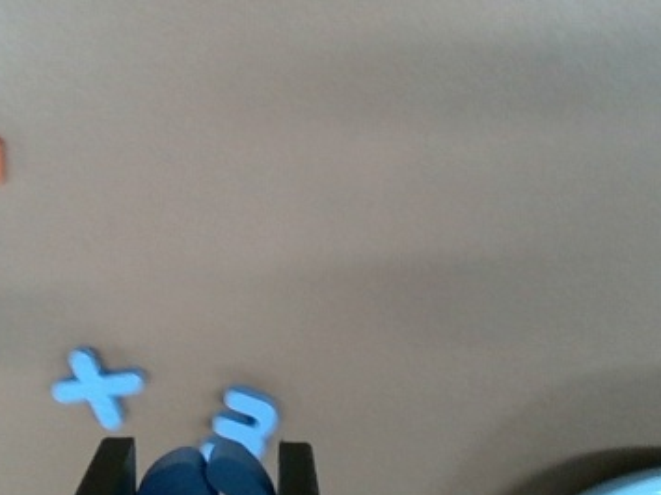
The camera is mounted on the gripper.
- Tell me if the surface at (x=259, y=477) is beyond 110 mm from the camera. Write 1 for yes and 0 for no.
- 1
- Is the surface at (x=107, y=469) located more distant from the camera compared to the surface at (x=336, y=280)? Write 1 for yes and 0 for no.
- 0
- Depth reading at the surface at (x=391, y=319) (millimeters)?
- 319 mm
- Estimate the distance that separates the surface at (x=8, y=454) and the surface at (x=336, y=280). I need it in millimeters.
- 167 mm
